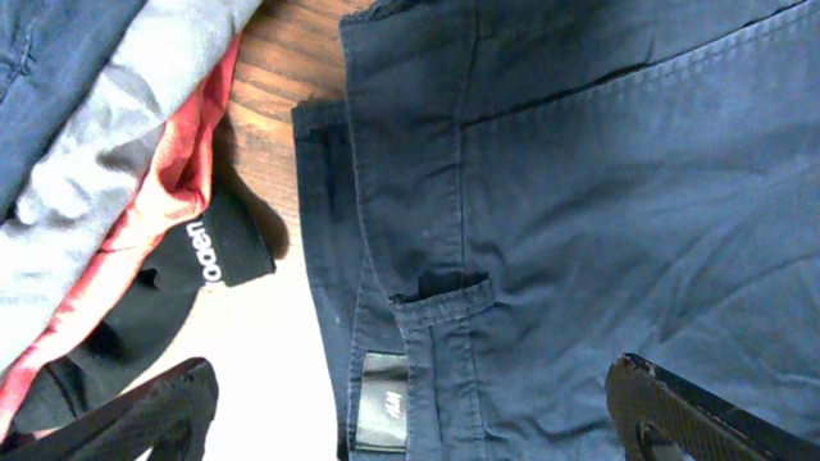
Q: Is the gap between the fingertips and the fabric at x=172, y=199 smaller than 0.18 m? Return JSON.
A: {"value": true}
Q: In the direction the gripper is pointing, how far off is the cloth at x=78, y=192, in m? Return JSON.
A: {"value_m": 0.061}
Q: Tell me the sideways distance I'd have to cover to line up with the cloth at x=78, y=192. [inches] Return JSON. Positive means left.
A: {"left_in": 4.5}
